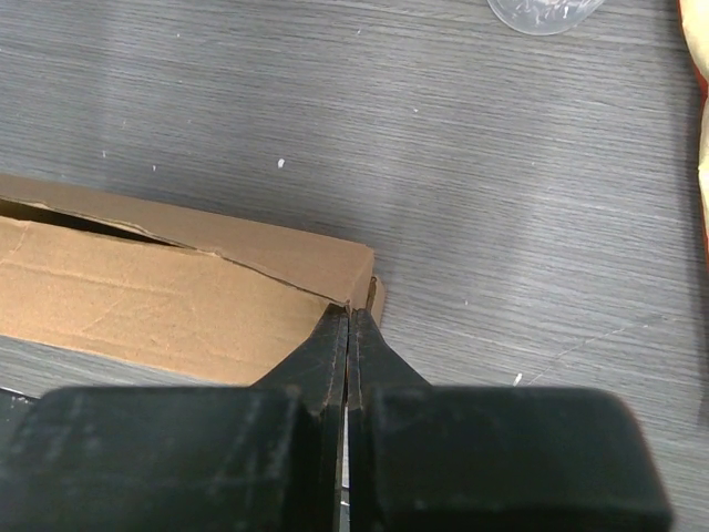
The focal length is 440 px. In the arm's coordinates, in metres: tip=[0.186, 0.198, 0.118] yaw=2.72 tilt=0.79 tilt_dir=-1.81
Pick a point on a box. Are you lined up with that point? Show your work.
Box: at (201, 294)
Spot straight below the gripper: (382, 278)
Offset right in the picture ≈ -0.060 m
Offset up in the picture ≈ 0.004 m
Picture right, in the arm's axes = (cos(yaw), sin(yaw)) = (cos(2.72), sin(2.72)) = (-0.912, 0.409)
Picture up, in the arm's axes = (-sin(yaw), cos(yaw)) = (-0.409, -0.912)
Move = offset right × picture right + offset up × picture up = -0.060 × (-0.912, 0.409) + 0.004 × (-0.409, -0.912) = (0.053, -0.028) m
Goal = tip + move = (0.186, 0.198) + (0.053, -0.028) = (0.239, 0.170) m
Distance to move = √(0.053² + (-0.028)²) = 0.060 m
Lined up (within 0.02 m)? 0.060 ≥ 0.02, so no
